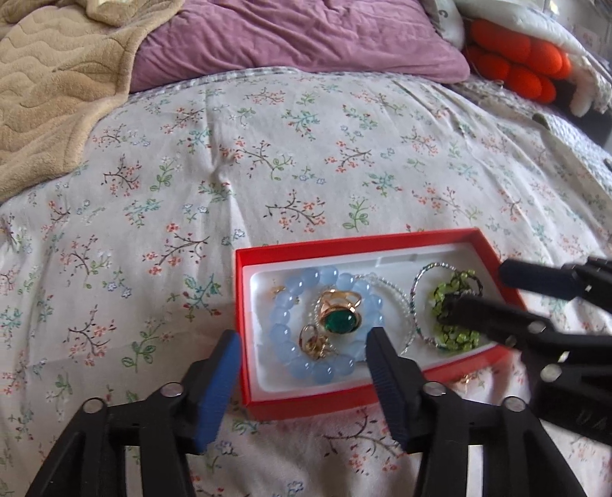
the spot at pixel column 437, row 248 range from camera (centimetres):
19.5
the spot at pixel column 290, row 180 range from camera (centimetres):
28.8
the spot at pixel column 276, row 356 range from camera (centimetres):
14.4
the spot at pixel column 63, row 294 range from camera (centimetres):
19.1
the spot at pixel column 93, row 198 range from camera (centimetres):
27.1
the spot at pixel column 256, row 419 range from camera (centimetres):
15.4
